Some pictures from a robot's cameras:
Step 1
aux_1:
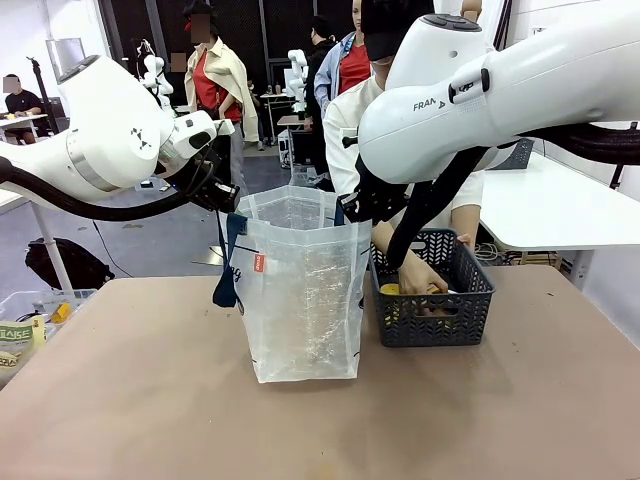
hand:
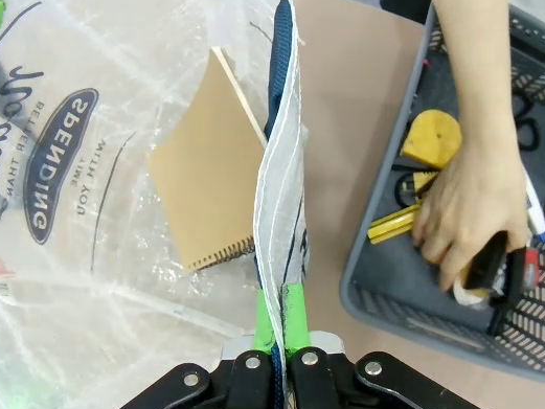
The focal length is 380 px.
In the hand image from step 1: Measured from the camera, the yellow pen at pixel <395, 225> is 36.4 cm away.
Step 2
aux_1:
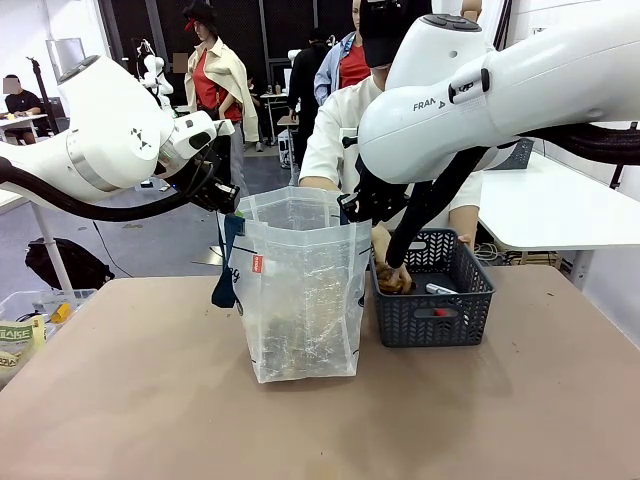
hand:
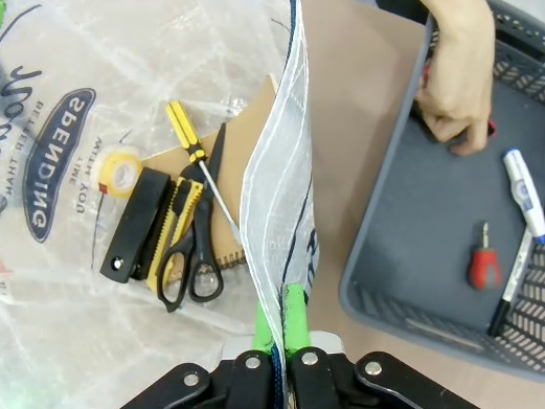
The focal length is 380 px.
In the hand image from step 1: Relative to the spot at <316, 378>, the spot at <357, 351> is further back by 28.4 cm.
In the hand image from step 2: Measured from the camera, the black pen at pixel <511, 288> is 35.6 cm away.
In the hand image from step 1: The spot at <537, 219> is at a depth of 34.1 cm.
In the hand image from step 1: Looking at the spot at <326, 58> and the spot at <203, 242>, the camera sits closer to the spot at <203, 242>.
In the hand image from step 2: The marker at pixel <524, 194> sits 34.9 cm from the camera.
